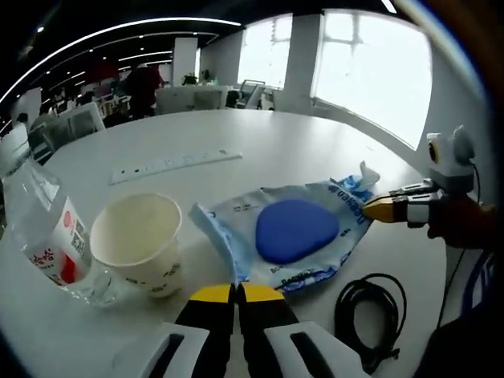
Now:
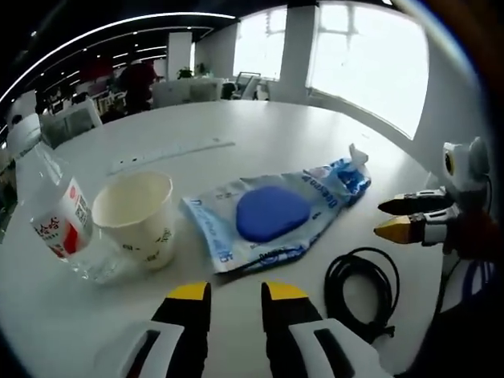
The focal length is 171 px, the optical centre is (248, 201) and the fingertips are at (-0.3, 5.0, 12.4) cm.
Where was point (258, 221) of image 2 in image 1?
[280, 239]
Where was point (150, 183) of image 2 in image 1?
[154, 209]
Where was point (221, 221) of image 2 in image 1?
[239, 238]
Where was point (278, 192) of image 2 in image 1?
[301, 205]
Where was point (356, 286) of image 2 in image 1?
[366, 312]
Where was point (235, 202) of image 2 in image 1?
[255, 216]
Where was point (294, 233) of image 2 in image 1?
[322, 252]
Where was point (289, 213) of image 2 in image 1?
[315, 229]
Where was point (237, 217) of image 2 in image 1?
[257, 234]
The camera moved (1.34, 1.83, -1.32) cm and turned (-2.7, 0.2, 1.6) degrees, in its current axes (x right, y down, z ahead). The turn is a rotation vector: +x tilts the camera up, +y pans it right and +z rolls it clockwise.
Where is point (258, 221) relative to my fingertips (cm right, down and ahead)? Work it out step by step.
Match in image 1: (280, 239)
Lens distortion: too large to triangulate
Estimated depth ≈ 18.5 cm
Right of the camera = (x - centre x) × depth / focal length = (258 - 248) × 18.5 / 171 = 1.1 cm
Down from the camera = (y - centre y) × depth / focal length = (221 - 201) × 18.5 / 171 = 2.2 cm
Offset = (right, down, depth) - fingertips = (1.1, 2.2, 18.5) - (-0.3, 5.0, 12.4) = (1.4, -2.8, 6.1) cm
Would the fingertips close on that exact spot? no
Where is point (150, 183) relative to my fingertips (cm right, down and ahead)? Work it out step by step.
Match in image 1: (154, 209)
Lens distortion: too large to triangulate
Estimated depth ≈ 14.3 cm
Right of the camera ≈ -9.3 cm
Down from the camera ≈ -1.7 cm
Offset = (right, down, depth) - fingertips = (-9.3, -1.7, 14.3) - (-0.3, 5.0, 12.4) = (-9.0, -6.7, 1.9) cm
Would the fingertips close on that exact spot? no
